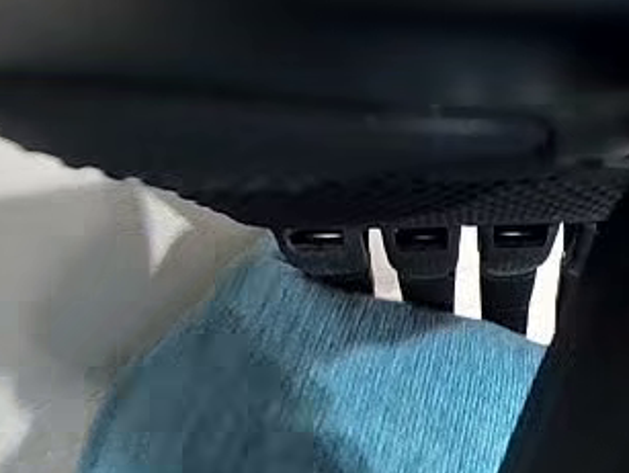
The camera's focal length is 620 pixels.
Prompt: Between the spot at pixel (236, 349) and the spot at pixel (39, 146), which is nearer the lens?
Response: The spot at pixel (39, 146)

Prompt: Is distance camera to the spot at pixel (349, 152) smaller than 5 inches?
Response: Yes

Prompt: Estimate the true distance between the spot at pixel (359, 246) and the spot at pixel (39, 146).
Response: ~2.7 inches

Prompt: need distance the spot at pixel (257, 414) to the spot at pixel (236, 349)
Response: ~0.7 inches

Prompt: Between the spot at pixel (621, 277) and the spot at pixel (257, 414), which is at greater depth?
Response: The spot at pixel (257, 414)

